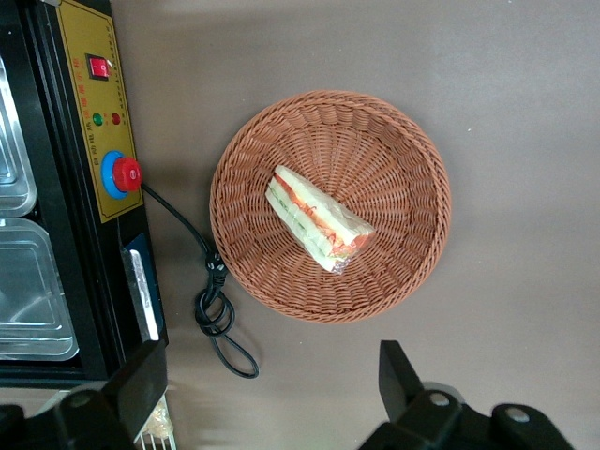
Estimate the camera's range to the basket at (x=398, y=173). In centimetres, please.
About 47.0 cm.
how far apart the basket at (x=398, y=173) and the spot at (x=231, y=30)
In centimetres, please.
Straight line: 27.5 cm.
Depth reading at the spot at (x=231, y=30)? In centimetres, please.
44.6 cm.
